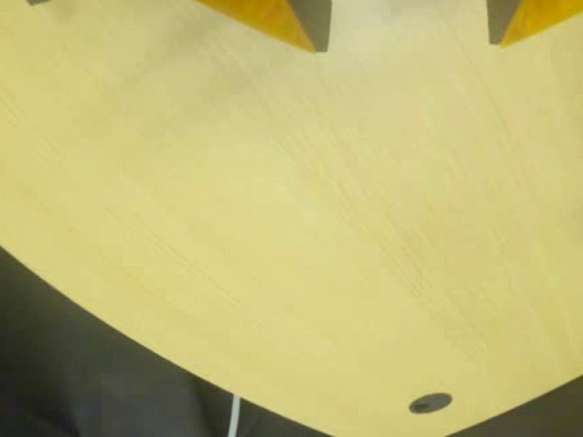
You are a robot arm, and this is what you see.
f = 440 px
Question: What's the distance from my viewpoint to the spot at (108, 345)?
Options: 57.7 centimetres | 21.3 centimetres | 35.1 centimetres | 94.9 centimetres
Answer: 57.7 centimetres

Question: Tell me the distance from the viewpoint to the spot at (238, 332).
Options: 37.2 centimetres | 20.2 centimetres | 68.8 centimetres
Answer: 37.2 centimetres

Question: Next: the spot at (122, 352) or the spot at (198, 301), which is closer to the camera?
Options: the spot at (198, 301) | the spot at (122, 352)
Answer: the spot at (198, 301)

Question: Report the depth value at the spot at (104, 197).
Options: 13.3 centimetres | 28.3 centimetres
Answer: 28.3 centimetres

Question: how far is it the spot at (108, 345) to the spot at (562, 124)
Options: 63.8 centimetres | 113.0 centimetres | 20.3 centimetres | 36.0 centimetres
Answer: 63.8 centimetres

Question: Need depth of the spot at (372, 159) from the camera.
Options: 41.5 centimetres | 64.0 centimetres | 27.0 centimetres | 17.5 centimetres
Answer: 27.0 centimetres

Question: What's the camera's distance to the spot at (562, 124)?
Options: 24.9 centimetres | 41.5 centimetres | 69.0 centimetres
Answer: 24.9 centimetres

